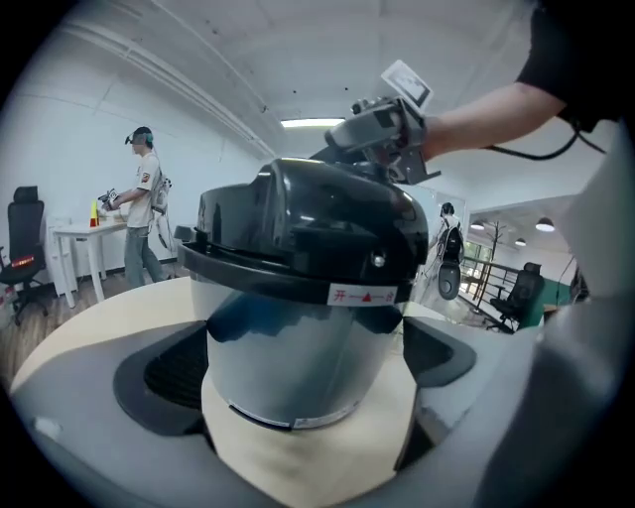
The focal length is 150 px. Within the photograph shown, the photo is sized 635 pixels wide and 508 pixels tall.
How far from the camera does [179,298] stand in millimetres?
300

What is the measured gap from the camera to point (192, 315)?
26.1cm

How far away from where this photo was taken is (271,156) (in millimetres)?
3708

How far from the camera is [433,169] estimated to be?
2.83m

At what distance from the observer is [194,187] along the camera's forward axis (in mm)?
2280

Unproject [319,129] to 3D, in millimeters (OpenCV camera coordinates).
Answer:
(172, -3304, 3386)

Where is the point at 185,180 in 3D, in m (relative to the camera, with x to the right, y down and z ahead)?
(-2.319, -1.289, 2.048)

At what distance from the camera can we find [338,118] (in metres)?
2.10

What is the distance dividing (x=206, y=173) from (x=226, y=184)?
22.92 inches

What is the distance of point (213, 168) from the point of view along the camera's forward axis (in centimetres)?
255.0

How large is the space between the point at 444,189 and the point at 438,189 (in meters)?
0.17

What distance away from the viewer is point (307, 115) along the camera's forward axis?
2.93 meters

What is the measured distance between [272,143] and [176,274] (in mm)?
4075

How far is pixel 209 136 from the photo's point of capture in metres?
2.19

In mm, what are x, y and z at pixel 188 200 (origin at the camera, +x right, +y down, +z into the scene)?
(-2335, -940, 2220)
